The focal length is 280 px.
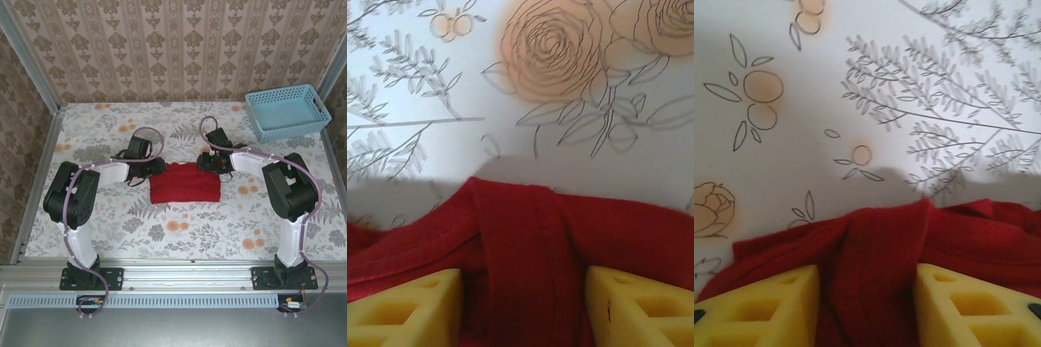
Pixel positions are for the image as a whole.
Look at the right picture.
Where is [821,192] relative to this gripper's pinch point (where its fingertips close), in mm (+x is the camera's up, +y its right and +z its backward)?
(28, -16, -9)

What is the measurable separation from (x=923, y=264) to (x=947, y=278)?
0.035 feet

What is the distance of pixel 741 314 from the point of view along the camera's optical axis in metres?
0.069

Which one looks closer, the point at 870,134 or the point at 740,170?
the point at 740,170

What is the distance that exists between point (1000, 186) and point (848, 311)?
0.104m

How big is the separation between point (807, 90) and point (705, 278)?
0.070 m

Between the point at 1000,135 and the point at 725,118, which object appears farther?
the point at 1000,135

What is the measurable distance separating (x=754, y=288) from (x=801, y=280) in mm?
12

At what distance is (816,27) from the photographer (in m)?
0.102

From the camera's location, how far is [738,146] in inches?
3.51

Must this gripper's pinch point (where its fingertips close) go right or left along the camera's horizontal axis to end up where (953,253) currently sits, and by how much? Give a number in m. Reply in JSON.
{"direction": "right", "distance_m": 0.034}

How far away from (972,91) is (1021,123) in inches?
1.64

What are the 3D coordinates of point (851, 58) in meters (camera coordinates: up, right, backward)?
(0.044, -0.006, -0.109)

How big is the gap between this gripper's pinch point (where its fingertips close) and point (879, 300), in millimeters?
9

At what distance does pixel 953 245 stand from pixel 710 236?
86 millimetres

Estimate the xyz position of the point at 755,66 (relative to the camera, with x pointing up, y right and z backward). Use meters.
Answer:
(0.036, -0.037, -0.092)

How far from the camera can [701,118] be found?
84 mm

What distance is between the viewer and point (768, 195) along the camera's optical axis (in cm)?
9.4

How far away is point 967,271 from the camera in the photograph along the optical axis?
0.106 meters

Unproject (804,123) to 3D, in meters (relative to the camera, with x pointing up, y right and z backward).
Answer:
(0.018, -0.022, -0.100)

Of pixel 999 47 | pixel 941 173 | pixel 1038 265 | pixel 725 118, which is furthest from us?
pixel 999 47

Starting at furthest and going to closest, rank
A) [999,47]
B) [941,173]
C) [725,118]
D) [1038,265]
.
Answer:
1. [999,47]
2. [941,173]
3. [1038,265]
4. [725,118]

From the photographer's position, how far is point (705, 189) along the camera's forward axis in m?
0.085

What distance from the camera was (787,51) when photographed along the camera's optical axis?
0.317 ft

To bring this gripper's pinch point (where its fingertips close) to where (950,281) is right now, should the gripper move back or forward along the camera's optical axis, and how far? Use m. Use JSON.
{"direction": "back", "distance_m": 0.017}

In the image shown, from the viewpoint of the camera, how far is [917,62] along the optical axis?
0.124m

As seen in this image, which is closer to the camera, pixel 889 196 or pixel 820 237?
pixel 820 237
